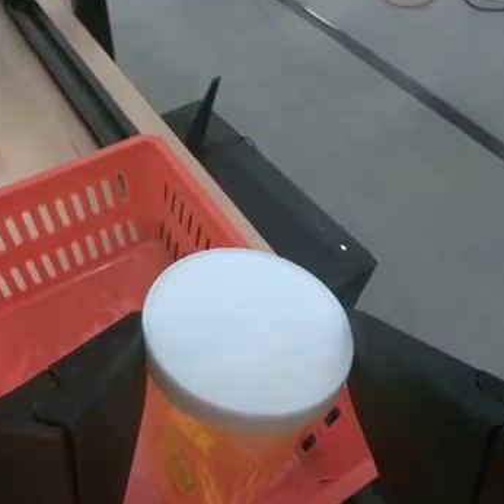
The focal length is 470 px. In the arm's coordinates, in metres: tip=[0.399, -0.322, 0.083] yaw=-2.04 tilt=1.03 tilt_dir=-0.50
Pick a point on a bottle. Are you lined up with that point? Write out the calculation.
Bottle: pixel (242, 364)
Where the gripper would land if lowered vertically: (246, 328)
Offset right in the image ≈ -0.002 m
Offset up in the image ≈ -0.013 m
Image right, in the arm's axes = (cos(yaw), sin(yaw)) = (cos(-2.04), sin(-2.04)) = (-0.452, -0.892)
Image up, in the arm's axes = (-sin(yaw), cos(yaw)) = (0.892, -0.452)
Move = offset right × image right + offset up × image up = -0.002 × (-0.452, -0.892) + (-0.013) × (0.892, -0.452) = (-0.011, 0.008) m
Goal = tip + move = (0.399, -0.322) + (-0.011, 0.008) = (0.388, -0.314) m
Distance to move = √((-0.011)² + 0.008²) = 0.014 m
Lined up (within 0.02 m)? 0.014 < 0.02, so yes
